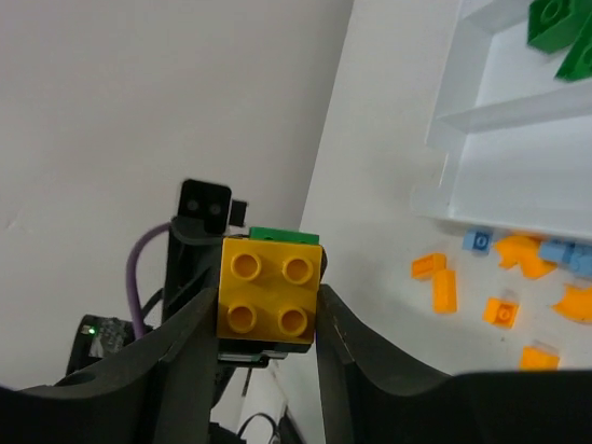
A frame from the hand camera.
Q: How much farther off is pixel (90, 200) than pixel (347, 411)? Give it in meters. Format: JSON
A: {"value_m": 0.615}
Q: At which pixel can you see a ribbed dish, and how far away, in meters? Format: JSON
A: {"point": null, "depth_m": null}
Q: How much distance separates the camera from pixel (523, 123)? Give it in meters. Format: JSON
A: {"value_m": 0.291}
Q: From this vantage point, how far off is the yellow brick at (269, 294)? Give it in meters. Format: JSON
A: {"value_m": 0.130}
